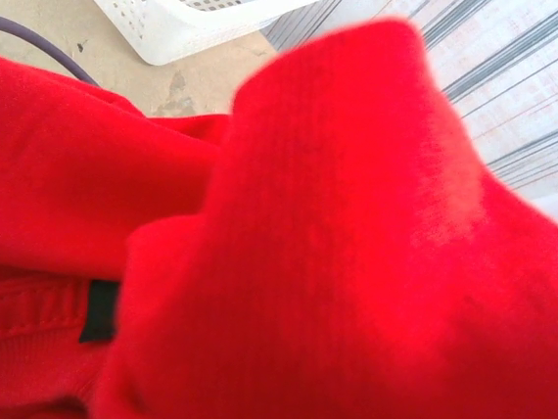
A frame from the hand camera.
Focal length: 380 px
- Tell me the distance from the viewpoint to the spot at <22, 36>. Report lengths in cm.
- Roughly 30.3 cm.
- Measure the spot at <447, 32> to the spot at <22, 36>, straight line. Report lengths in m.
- Roughly 0.430 m.
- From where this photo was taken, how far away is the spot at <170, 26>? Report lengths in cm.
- Roughly 29.5 cm.
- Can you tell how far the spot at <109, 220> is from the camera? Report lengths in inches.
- Roughly 4.2 in.
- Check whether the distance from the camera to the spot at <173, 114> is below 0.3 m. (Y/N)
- N.
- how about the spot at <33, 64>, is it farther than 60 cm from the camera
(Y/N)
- N.
